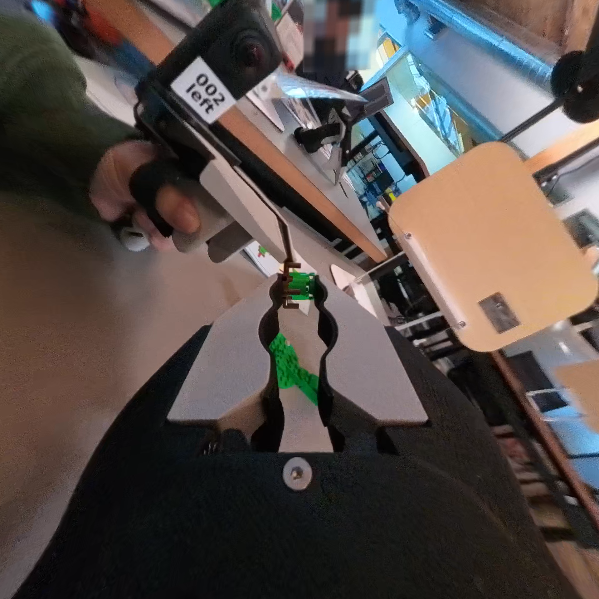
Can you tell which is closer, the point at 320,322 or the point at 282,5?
the point at 320,322

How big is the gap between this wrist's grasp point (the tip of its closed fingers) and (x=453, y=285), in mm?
433

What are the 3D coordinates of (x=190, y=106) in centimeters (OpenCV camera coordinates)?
(-8.5, -15.1, 19.6)

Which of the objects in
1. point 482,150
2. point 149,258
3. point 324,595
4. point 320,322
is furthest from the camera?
point 482,150

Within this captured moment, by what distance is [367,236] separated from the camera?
667 millimetres

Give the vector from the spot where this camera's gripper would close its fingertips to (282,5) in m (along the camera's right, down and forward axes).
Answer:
(-0.071, -1.199, 0.884)

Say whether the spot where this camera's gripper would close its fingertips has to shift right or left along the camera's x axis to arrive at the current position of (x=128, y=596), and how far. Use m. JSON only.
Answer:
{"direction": "left", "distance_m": 0.025}

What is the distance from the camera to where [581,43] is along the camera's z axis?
9.796ft

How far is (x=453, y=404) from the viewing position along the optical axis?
0.067 m

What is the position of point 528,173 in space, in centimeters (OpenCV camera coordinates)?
(39.7, -21.8, 43.6)

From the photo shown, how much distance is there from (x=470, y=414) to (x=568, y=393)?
1.707 metres

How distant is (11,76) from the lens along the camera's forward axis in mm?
129

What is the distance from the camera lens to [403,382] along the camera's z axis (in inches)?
2.89

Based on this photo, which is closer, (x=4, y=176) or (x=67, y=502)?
(x=67, y=502)

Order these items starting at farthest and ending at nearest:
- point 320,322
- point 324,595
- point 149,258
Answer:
point 149,258
point 320,322
point 324,595

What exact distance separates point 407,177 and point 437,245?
397.3 cm

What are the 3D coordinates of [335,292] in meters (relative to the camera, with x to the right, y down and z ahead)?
(0.017, -0.003, 0.115)

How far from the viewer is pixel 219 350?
0.085 metres

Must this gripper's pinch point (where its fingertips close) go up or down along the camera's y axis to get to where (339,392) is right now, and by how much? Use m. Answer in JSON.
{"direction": "down", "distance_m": 0.040}

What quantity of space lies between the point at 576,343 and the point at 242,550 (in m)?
3.852

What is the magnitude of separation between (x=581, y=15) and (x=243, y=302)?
5.269 metres

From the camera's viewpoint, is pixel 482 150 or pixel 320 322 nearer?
pixel 320 322

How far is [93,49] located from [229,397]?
48.9 cm

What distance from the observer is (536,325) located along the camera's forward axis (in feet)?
1.477

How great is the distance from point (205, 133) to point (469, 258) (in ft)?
1.581

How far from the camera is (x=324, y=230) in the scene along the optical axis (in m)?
0.643

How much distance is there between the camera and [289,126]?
561 millimetres
